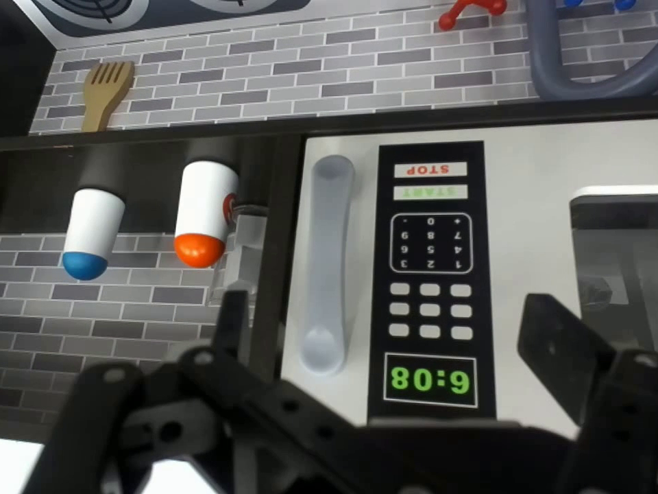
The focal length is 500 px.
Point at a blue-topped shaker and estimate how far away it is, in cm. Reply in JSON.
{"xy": [94, 226], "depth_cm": 32.9}
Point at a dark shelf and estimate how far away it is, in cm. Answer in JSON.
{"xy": [146, 185], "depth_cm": 32.4}
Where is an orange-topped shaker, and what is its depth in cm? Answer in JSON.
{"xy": [205, 206], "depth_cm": 27.9}
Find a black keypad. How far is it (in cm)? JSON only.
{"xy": [430, 275], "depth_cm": 21.7}
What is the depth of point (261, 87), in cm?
43.0
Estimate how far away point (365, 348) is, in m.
0.212
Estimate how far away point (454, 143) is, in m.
0.234
